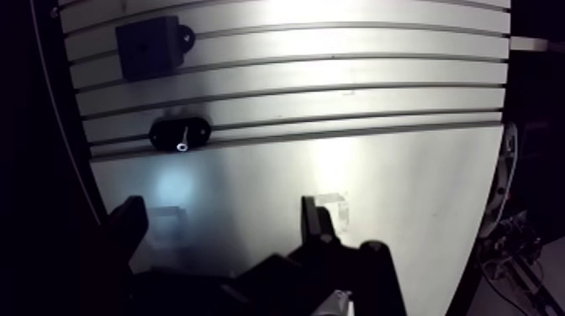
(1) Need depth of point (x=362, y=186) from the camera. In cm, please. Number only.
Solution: 56.6
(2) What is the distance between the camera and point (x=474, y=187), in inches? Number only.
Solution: 23.0
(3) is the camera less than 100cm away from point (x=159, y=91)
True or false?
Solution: True.
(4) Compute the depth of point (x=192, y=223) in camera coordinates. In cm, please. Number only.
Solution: 58.2
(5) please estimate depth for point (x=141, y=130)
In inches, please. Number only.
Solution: 19.8
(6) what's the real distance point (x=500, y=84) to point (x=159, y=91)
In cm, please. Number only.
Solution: 62.3
